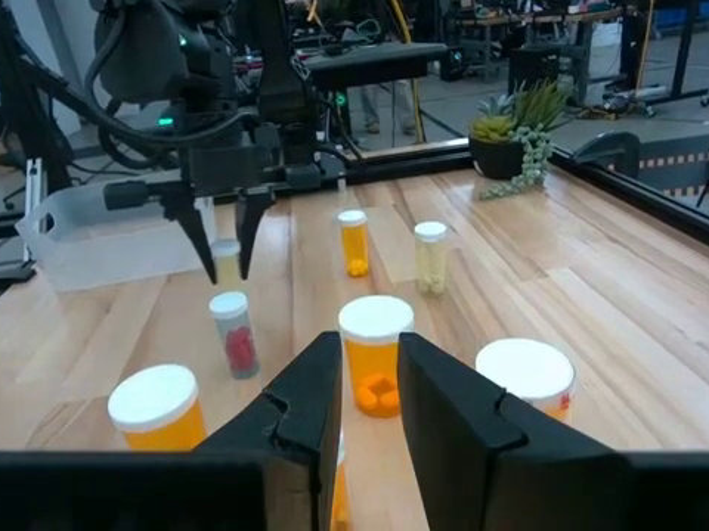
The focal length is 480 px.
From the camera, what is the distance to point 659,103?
14.565 feet

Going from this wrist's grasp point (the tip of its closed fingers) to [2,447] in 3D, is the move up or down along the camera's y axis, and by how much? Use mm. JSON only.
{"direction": "down", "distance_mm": 103}

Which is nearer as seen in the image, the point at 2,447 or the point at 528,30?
the point at 2,447

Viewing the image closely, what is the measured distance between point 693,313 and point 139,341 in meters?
0.454

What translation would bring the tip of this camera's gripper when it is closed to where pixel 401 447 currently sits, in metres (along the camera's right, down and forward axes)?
(0.023, 0.090, 0.177)

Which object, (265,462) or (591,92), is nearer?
(265,462)

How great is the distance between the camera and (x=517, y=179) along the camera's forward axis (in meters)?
0.664

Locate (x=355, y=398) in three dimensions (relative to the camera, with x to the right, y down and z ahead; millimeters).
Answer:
(0, 91, 324)

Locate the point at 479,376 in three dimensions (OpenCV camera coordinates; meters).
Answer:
(0.021, 0.019, 0.083)

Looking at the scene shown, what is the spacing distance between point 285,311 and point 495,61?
466.4 centimetres

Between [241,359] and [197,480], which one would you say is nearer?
[197,480]

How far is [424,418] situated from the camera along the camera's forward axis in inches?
3.50

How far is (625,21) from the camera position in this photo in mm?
4156

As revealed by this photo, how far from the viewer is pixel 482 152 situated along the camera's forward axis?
27.11 inches

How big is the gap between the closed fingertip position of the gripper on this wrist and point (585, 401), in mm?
252

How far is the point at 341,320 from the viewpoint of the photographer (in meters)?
0.285

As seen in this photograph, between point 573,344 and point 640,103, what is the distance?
4.970m

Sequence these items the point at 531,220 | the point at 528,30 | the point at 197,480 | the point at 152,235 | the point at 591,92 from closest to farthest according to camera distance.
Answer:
the point at 197,480, the point at 152,235, the point at 531,220, the point at 528,30, the point at 591,92

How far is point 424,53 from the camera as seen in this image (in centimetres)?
120.0

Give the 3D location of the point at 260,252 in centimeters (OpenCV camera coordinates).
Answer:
(-11.0, -1.4, 55.5)

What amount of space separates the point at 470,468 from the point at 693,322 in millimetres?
387

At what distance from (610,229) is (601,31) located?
4.621 m

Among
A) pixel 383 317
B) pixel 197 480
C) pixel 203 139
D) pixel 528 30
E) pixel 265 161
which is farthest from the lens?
pixel 528 30

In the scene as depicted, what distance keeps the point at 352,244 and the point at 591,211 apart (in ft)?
0.989

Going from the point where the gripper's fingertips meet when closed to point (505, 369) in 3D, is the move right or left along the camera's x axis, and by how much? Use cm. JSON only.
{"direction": "right", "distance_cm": 6.9}

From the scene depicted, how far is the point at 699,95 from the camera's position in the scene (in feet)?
14.492

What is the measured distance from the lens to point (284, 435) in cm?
6.1
